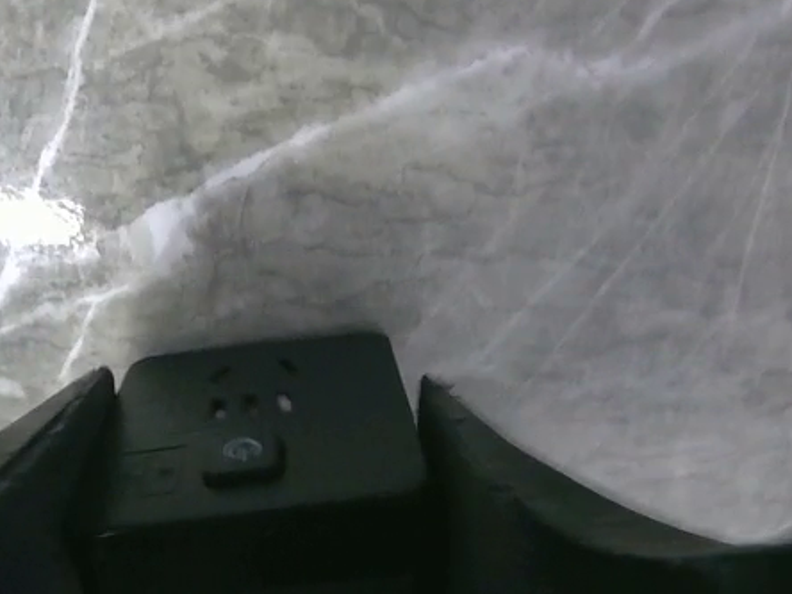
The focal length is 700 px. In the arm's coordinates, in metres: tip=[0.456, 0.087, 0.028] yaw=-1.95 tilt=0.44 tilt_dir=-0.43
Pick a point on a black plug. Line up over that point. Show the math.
Black plug: pixel (243, 425)
Spot straight below the gripper: (267, 392)
Gap right in the picture ≈ -0.004 m
Gap up in the picture ≈ 0.007 m (measured in the arm's xy plane; from this camera angle, the point appears below the landing spot)
Picture right, in the arm's axes = (cos(yaw), sin(yaw)) = (cos(-1.95), sin(-1.95)) = (-0.370, -0.929)
Picture up, in the arm's axes = (-sin(yaw), cos(yaw)) = (0.929, -0.370)
Move = gap right * picture right + gap up * picture up = -0.004 * (-0.370, -0.929) + 0.007 * (0.929, -0.370) = (0.008, 0.001) m
Goal = tip + move = (0.456, 0.087) + (0.008, 0.001) = (0.464, 0.088) m
Distance to move = sqrt(0.008^2 + 0.001^2) = 0.008 m
Lined up to begin with (within 0.02 m)? 0.008 < 0.02, so yes
